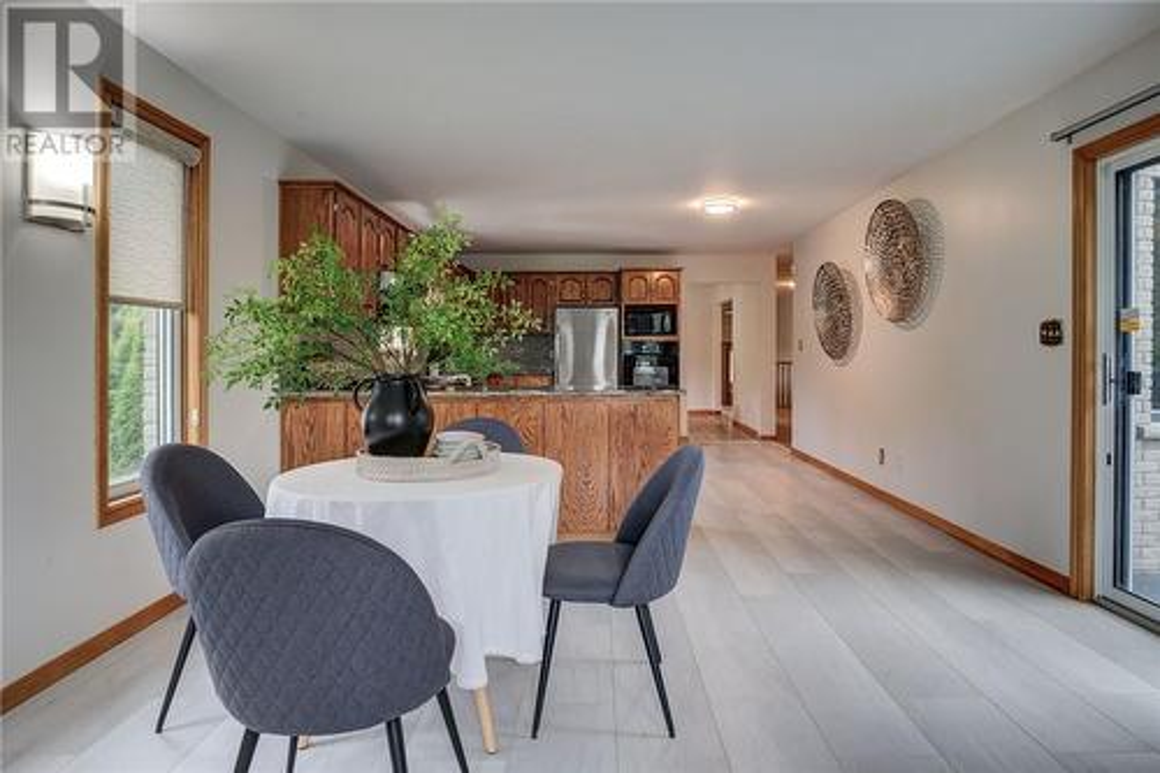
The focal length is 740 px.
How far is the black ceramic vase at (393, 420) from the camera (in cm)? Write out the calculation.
Opposite edges: (393, 374), (393, 457)
True span ≈ 25.5 cm
Apparent span = 457 − 374 = 83 px
Distance = focal length × true span ÷ apparent span = 740 × 25.5 ÷ 83 = 227.3 cm
